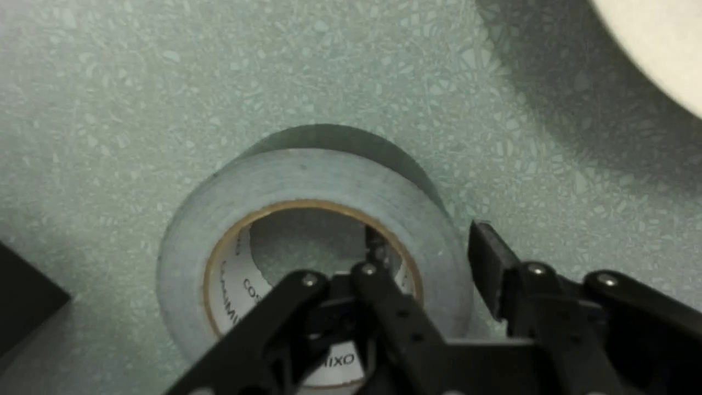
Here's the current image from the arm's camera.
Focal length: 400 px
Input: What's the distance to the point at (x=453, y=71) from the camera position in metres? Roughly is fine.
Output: 0.17 m
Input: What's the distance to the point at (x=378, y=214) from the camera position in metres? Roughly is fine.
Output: 0.13 m
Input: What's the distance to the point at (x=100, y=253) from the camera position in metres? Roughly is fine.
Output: 0.21 m
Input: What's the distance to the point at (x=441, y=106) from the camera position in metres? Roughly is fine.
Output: 0.17 m
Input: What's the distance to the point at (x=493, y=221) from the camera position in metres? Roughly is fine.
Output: 0.19 m
